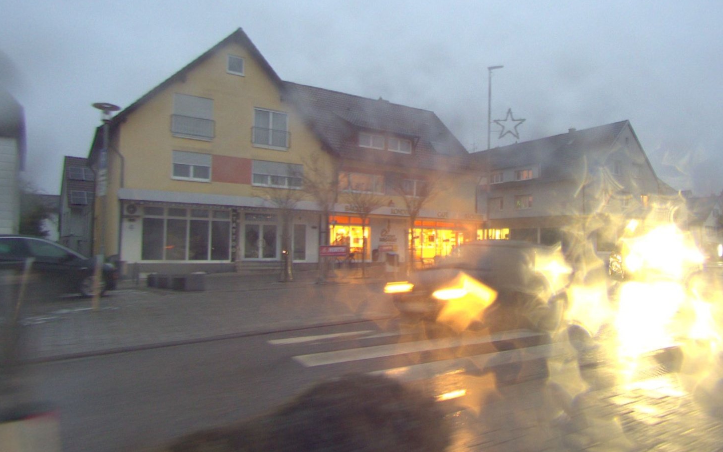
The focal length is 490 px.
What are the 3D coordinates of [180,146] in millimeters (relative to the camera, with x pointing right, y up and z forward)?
(-9190, 3924, 25784)

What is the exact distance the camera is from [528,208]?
4752 cm

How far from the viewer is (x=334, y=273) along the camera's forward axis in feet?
51.6

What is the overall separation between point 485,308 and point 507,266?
0.95 metres

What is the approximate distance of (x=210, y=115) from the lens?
26.5m

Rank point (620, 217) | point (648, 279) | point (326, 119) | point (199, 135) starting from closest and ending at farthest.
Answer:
point (648, 279) < point (199, 135) < point (326, 119) < point (620, 217)

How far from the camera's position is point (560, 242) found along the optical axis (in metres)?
42.5

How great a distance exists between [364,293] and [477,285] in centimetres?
424

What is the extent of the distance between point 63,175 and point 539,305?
55.5 metres

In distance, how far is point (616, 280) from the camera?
15.3 m

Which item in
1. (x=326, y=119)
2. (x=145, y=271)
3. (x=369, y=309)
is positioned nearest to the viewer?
(x=369, y=309)

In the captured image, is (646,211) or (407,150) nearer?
(407,150)

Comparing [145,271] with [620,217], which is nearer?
[145,271]

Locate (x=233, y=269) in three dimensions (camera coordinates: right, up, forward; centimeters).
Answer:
(-667, -217, 2612)

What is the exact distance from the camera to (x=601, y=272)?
62.1ft

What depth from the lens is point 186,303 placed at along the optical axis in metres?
9.70

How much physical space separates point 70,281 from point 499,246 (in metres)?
9.94

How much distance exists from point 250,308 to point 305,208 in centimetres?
2020

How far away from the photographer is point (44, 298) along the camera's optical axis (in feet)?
34.8

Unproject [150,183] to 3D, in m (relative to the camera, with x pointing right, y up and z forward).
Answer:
(-10.38, 2.01, 24.97)

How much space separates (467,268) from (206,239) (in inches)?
825

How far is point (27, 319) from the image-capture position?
26.7ft

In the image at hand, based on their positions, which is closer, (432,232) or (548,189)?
(432,232)
